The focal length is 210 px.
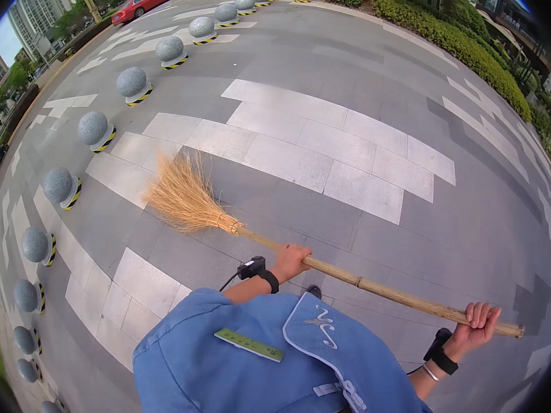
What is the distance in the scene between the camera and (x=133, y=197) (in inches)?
55.90

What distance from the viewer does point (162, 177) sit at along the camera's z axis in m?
1.361

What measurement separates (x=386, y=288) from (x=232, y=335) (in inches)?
12.42

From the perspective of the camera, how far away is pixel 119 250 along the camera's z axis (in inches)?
50.35

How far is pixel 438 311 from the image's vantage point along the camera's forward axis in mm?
255

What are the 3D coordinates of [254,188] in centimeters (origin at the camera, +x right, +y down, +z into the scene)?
(-14.5, -12.0, 143.8)

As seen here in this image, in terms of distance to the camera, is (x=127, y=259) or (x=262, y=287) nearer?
(x=262, y=287)

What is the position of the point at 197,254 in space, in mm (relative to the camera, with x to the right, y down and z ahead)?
(-505, 311, 1286)

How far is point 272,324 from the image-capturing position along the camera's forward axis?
214mm

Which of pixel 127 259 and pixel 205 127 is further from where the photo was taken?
pixel 205 127

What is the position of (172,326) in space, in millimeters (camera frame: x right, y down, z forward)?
(-96, 115, 161)

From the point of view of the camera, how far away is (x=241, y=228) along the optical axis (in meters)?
0.786

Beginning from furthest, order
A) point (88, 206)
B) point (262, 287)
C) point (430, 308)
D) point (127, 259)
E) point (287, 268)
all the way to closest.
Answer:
point (88, 206) > point (127, 259) > point (287, 268) > point (262, 287) > point (430, 308)

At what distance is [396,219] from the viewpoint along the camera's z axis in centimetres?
139.9

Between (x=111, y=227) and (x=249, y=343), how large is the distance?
5.751ft

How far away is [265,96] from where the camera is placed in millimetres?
1795

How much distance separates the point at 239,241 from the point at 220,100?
1.373 m

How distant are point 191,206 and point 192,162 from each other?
1.680ft

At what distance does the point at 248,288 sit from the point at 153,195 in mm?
1178

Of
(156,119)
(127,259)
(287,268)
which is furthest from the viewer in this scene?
(156,119)

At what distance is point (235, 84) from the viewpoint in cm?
188.2

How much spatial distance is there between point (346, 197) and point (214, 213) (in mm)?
922
